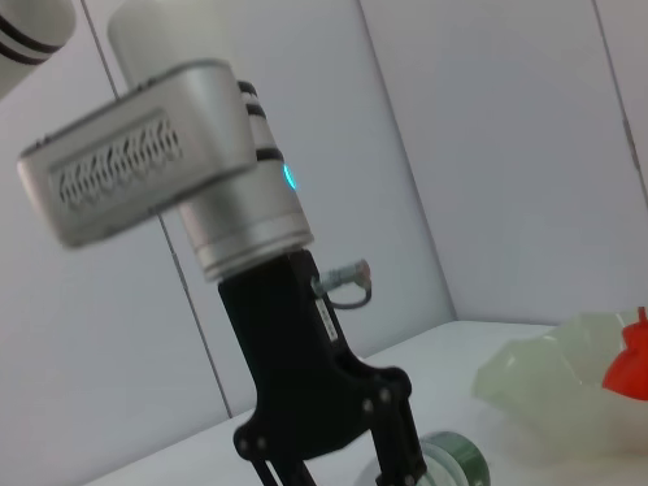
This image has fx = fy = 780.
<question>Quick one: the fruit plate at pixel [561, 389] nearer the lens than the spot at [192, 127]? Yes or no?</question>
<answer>no</answer>
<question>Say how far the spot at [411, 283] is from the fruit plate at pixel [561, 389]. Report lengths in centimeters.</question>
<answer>44.9</answer>
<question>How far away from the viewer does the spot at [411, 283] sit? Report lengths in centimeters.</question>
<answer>107.8</answer>
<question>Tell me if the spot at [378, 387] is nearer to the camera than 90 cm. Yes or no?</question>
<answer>yes</answer>
